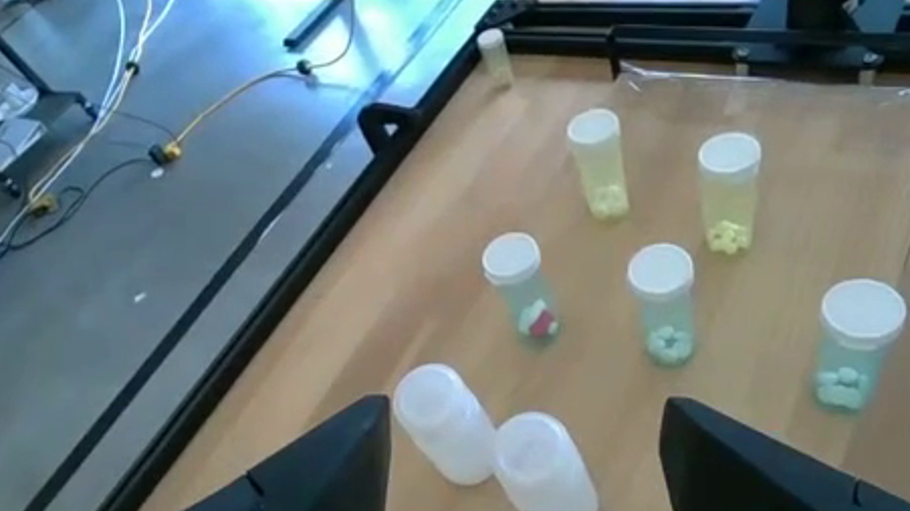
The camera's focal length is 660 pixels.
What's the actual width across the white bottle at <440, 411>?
1.2 inches

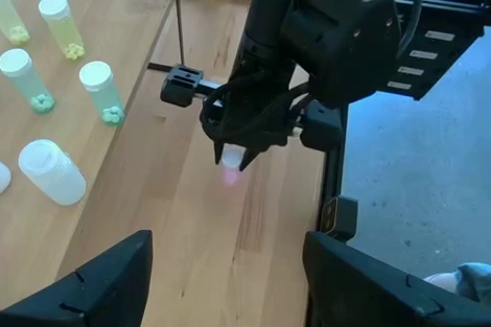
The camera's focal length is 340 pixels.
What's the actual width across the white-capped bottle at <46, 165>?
1.2 inches

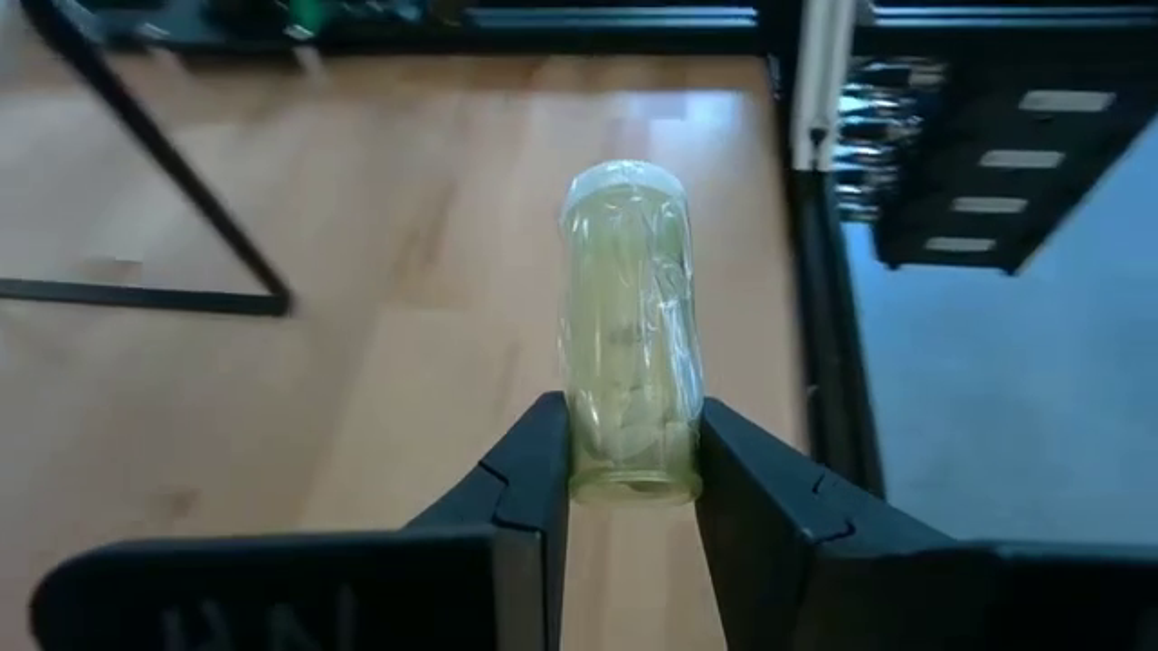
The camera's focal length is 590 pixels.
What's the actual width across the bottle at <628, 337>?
1.0 inches

